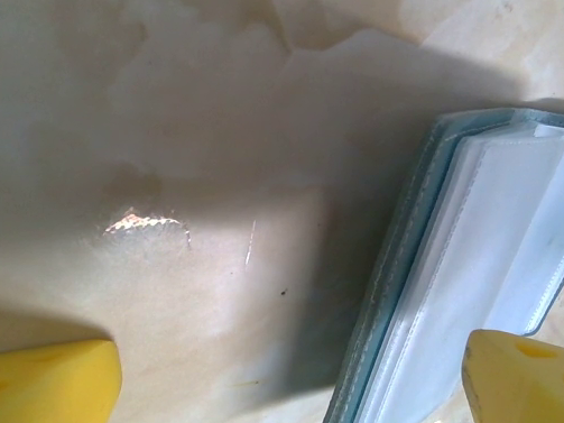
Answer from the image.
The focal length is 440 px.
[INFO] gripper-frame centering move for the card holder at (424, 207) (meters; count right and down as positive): [0.03, -0.03]
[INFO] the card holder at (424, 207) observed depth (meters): 0.09
